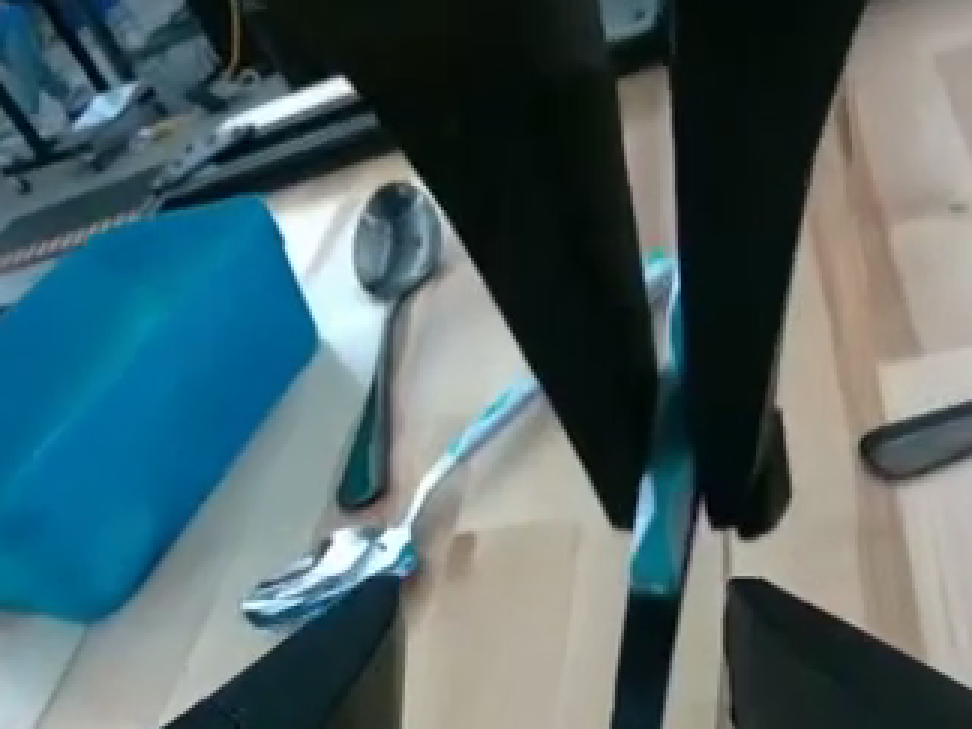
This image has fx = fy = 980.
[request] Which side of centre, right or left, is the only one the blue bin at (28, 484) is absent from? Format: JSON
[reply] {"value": "right"}
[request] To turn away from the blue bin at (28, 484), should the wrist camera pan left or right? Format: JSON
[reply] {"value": "right"}
